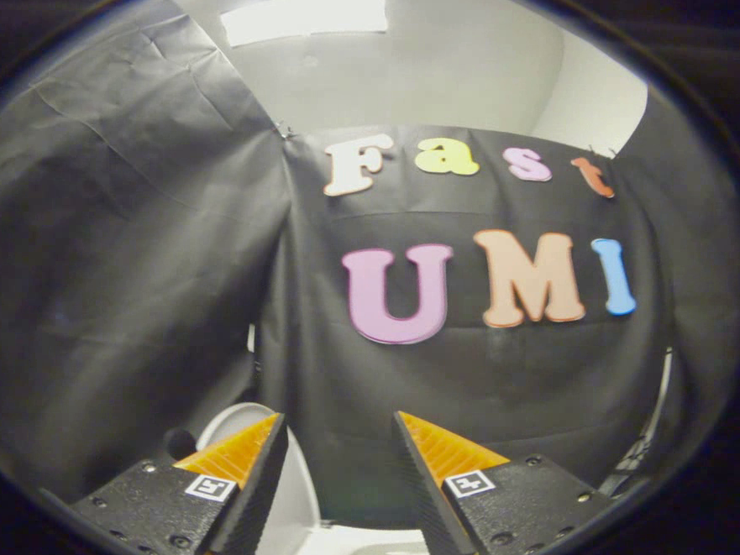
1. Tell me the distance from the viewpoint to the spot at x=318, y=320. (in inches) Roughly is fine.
About 29 in.
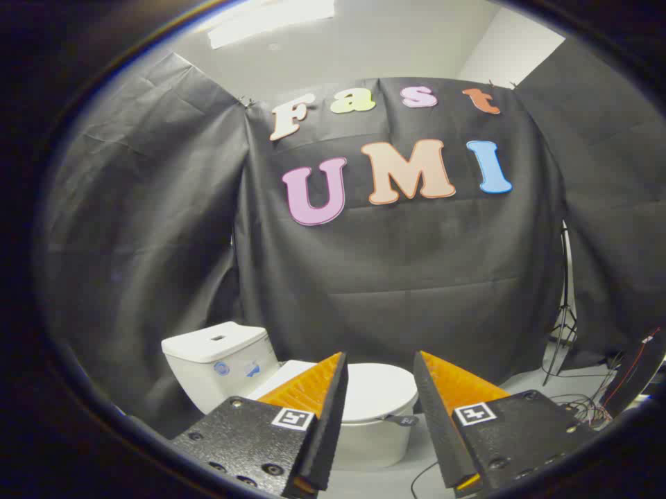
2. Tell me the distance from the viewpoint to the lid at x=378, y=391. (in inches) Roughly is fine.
About 16 in.
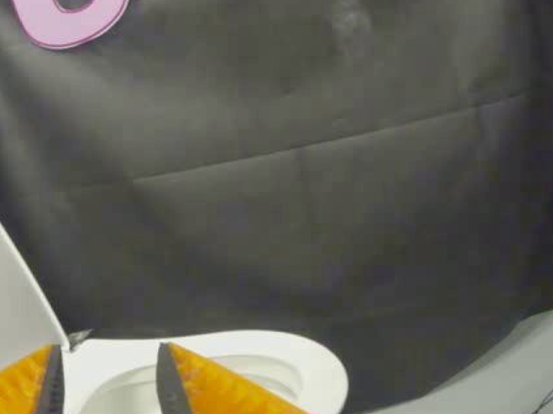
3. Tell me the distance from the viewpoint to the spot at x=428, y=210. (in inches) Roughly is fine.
About 27 in.
